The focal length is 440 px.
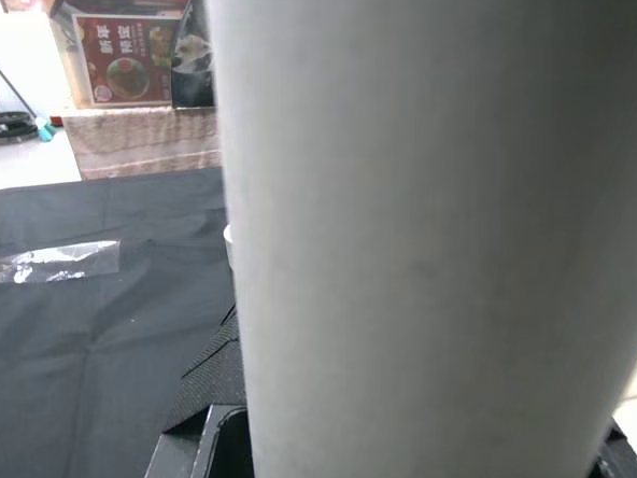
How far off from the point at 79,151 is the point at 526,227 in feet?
3.523

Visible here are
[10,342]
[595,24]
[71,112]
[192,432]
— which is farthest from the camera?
[71,112]

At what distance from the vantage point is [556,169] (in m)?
0.042

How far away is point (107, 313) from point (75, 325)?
2.3cm

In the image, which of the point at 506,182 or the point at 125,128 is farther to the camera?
the point at 125,128

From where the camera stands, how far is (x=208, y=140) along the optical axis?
40.63 inches

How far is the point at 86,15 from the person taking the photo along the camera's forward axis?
34.25 inches

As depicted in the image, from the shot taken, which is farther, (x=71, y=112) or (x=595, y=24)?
(x=71, y=112)

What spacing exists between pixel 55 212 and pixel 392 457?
0.553 metres

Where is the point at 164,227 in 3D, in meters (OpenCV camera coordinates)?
(-0.167, -0.013, 0.471)

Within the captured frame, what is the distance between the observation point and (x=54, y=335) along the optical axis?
32.9 cm

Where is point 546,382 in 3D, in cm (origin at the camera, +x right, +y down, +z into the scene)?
(2.7, 1.7, 5.1)

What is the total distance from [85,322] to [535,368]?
1.187 ft

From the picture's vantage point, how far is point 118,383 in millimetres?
295

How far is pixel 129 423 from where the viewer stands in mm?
270

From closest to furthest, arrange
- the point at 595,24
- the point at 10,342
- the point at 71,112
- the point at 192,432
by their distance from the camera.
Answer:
the point at 595,24 < the point at 192,432 < the point at 10,342 < the point at 71,112

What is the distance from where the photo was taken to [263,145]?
48 mm

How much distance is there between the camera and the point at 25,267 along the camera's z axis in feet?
1.323

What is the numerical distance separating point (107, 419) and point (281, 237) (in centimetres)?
27.8

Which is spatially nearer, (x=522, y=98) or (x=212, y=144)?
(x=522, y=98)

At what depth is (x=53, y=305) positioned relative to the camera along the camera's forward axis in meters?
0.358

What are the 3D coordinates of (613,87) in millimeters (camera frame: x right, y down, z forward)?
(28, -14, 40)

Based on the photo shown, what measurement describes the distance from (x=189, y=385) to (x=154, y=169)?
104.0 cm
